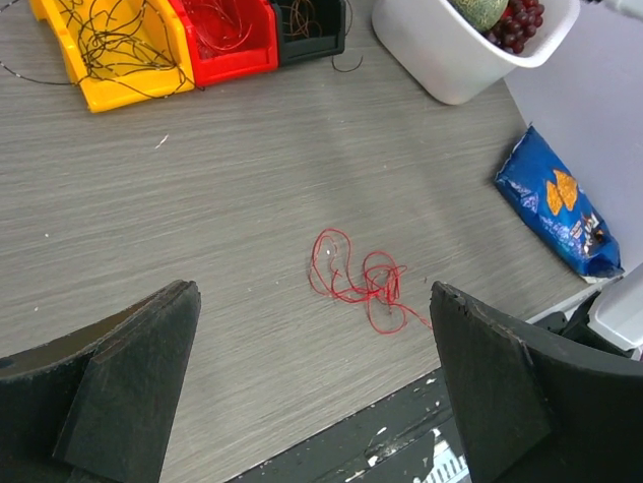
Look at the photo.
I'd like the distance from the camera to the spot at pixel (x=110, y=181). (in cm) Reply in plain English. I'd say 43.0 cm.
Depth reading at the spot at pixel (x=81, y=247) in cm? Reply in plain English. That's 40.0 cm.
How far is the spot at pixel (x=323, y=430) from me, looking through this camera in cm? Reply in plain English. It's 44.0 cm away.
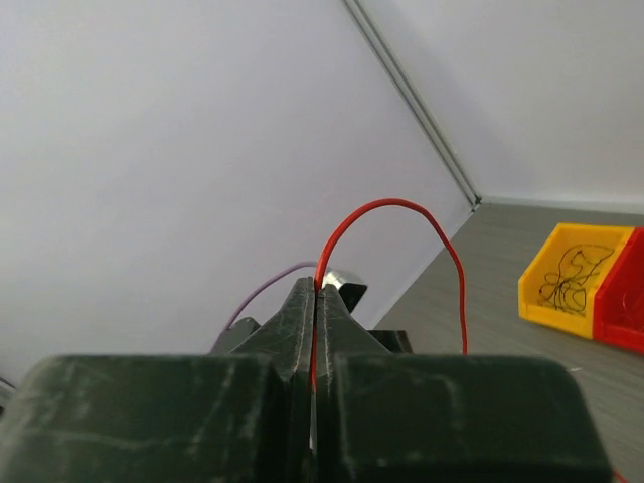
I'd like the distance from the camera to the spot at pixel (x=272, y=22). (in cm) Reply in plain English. I'd say 79.1 cm.
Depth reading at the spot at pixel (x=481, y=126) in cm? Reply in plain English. That's 87.5 cm.
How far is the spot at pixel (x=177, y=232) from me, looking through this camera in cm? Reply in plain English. It's 77.6 cm away.
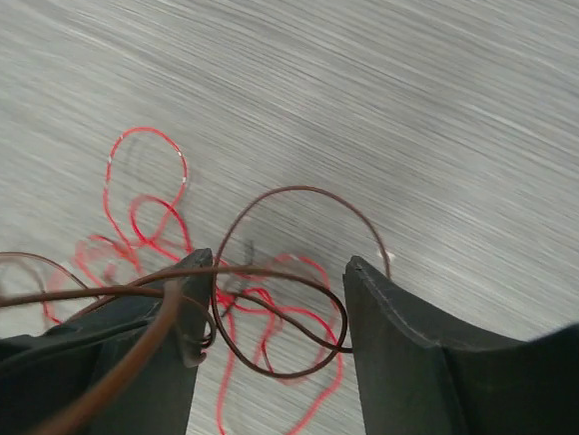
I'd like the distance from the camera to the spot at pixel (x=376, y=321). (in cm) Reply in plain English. I'd say 10.0 cm.
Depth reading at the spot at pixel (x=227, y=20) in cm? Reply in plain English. That's 21.7 cm.
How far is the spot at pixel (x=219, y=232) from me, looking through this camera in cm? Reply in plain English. It's 21.8 cm away.
